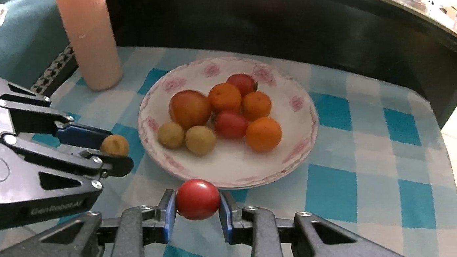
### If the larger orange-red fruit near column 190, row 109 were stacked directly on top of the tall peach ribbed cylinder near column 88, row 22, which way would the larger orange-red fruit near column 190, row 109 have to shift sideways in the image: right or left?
Left.

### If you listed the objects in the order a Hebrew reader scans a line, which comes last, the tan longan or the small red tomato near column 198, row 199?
The tan longan.

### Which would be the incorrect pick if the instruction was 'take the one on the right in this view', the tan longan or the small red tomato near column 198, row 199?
The tan longan.

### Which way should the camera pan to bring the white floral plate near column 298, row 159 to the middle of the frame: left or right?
Right.

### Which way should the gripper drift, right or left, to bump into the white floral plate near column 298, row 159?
Right.

